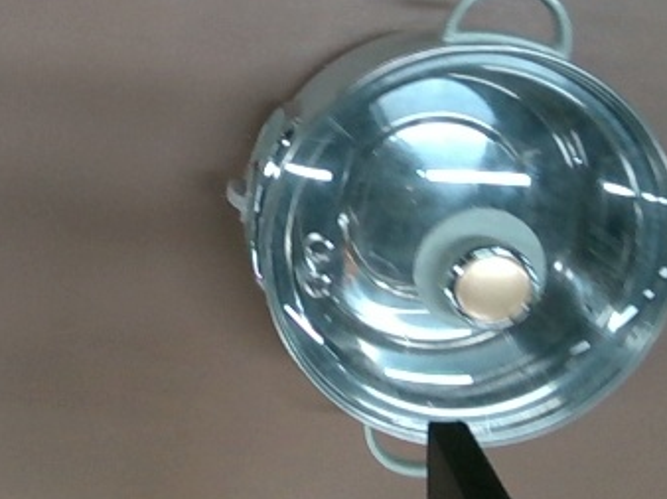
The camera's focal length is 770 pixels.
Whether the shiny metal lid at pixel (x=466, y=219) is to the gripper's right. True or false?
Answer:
true
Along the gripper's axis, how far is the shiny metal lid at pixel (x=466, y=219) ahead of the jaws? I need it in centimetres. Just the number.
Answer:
24
